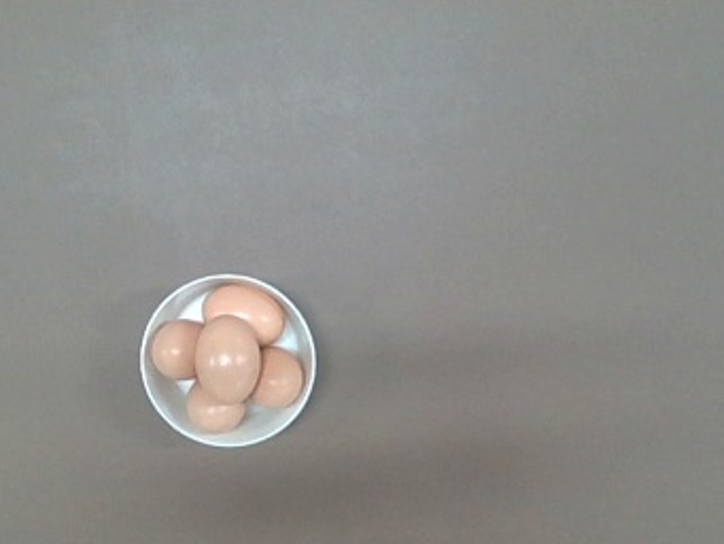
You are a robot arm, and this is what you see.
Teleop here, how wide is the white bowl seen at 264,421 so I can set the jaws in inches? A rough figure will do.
5 inches

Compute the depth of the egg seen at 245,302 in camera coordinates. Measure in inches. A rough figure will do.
22 inches

